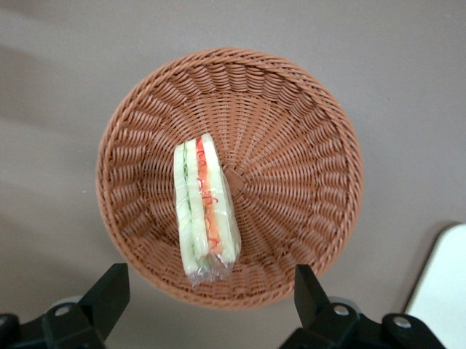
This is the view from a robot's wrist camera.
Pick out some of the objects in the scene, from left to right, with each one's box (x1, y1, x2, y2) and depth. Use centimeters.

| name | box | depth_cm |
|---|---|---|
| brown wicker basket | [97, 48, 362, 309] | 34.4 |
| wrapped sandwich | [173, 134, 241, 284] | 25.5 |
| white rectangular object | [406, 225, 466, 349] | 39.1 |

